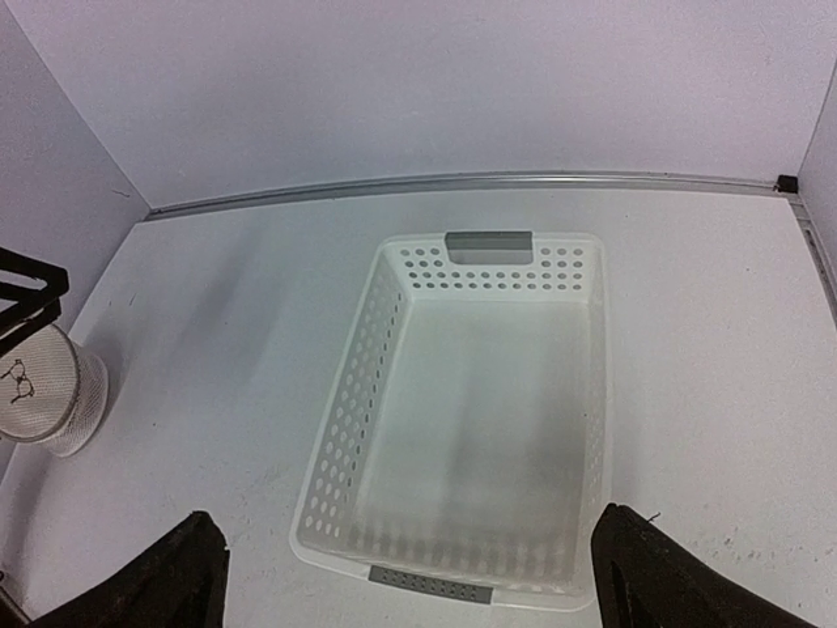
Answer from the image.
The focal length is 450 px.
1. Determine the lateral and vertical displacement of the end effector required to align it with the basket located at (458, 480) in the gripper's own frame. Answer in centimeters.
4.1 cm to the right, 19.4 cm down
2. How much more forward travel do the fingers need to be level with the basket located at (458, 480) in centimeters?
Approx. 19.8 cm
